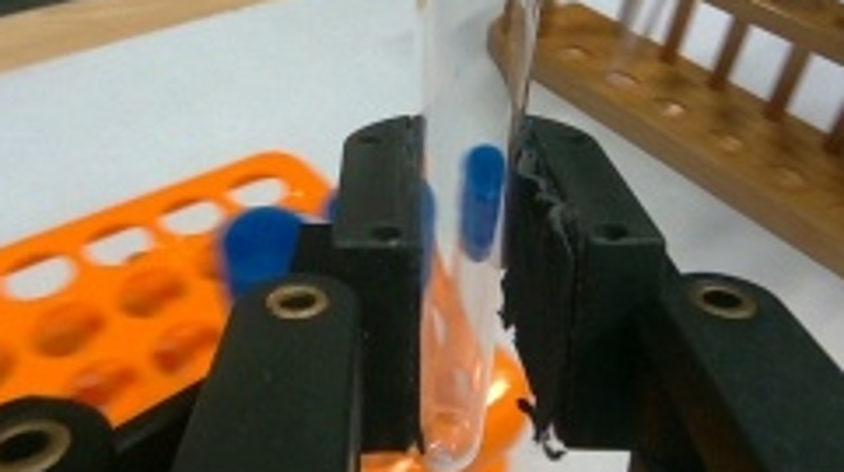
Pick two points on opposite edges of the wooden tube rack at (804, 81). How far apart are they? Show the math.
Actual span ~ 9.1 cm
Edge pixels: (750, 214), (838, 1)
Span in the image = sqrt((838 - 750)**2 + (214 - 1)**2) = 230 px
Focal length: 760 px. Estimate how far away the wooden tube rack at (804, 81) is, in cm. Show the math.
Distance from the camera = focal length * actual span / span in the image = 760 * 9.1 / 230 = 30.1 cm
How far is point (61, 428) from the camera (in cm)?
6.0
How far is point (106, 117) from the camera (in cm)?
34.4
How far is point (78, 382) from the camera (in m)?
0.180
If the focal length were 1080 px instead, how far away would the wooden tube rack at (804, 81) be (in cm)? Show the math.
Distance from the camera = focal length * actual span / span in the image = 1080 * 9.1 / 230 = 42.7 cm
